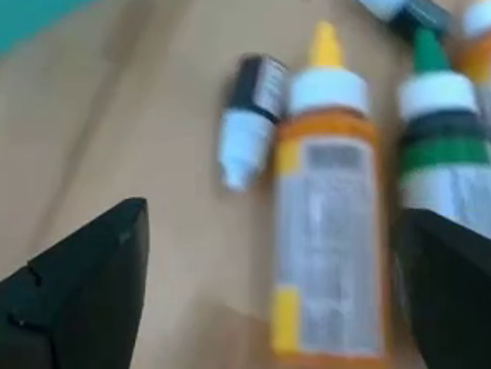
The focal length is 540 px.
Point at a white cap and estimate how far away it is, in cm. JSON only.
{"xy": [440, 90], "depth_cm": 19.6}
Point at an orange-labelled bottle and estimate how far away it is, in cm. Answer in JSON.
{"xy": [331, 284], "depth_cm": 15.7}
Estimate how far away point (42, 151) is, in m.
0.181
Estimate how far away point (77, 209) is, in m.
0.178
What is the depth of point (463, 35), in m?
0.229
